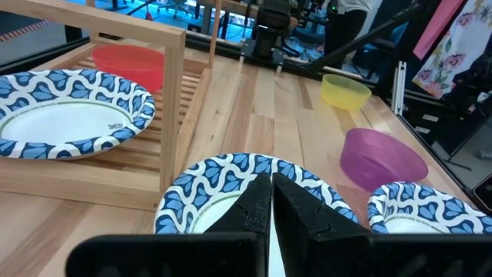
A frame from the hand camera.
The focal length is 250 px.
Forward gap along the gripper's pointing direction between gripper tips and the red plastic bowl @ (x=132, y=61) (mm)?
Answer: About 360 mm.
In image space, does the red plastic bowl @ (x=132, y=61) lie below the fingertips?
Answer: No.
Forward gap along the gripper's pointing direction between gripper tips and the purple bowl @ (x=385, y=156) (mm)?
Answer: About 273 mm.
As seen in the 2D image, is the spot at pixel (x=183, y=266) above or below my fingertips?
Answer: Below.
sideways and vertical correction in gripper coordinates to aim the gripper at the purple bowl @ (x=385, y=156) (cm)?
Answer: Right by 21.1 cm and down by 10.4 cm.
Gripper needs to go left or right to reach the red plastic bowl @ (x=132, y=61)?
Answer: Left.
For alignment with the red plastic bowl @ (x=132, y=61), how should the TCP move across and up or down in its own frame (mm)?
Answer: Left by 215 mm and up by 38 mm.
